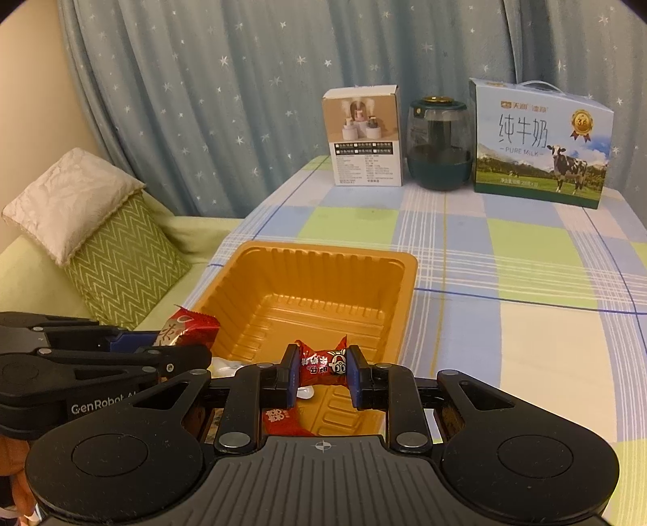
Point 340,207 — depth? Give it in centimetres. 52.6 centimetres
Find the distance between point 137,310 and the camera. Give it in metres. 0.898 metres
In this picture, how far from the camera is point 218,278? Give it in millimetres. 334 millimetres
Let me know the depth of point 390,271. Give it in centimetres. 31.3 centimetres
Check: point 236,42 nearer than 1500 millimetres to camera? yes
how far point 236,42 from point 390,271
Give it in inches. 30.8 inches
